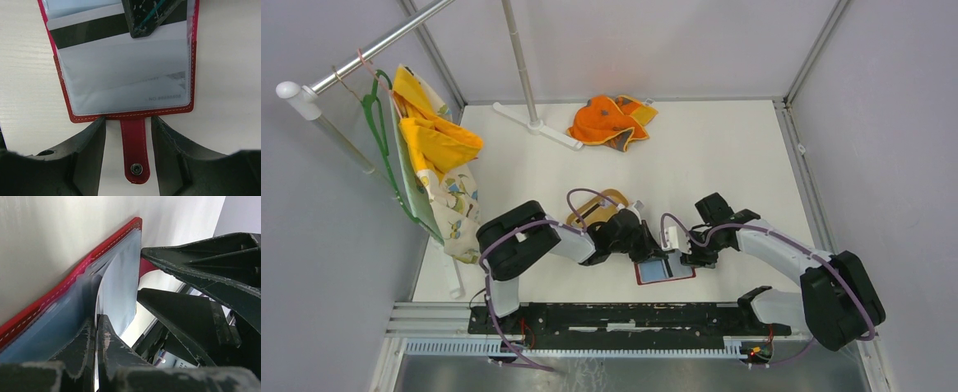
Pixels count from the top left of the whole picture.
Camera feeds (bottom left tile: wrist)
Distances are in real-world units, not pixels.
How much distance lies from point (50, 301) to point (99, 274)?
0.04m

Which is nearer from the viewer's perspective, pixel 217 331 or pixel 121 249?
pixel 121 249

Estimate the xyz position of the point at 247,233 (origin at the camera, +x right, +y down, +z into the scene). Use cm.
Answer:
(8.3, -4.3, 17.9)

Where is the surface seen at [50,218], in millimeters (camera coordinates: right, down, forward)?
(-34, -32, 95)

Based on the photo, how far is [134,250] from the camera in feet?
0.57

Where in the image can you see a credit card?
(118, 280)

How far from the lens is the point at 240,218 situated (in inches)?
21.18

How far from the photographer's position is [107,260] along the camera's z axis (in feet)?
0.48

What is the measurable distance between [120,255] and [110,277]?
0.02 metres

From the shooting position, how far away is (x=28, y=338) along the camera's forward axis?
0.340 ft

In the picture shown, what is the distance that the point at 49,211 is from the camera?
0.09 m

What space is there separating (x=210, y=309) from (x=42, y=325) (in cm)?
14.9

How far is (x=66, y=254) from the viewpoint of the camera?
4.45 inches

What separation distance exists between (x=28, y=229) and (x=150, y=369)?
0.08 m

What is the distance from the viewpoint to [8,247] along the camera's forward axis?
0.268 feet

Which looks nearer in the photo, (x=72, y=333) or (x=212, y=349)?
(x=72, y=333)

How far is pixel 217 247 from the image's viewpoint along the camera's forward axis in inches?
7.28

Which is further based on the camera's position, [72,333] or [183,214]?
[183,214]
